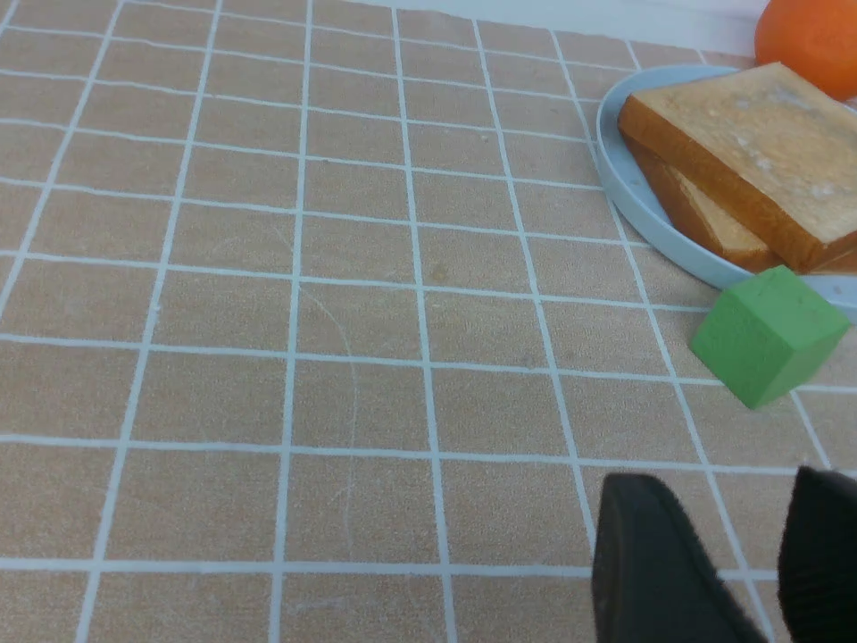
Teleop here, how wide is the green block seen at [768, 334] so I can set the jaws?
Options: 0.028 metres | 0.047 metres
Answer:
0.047 metres
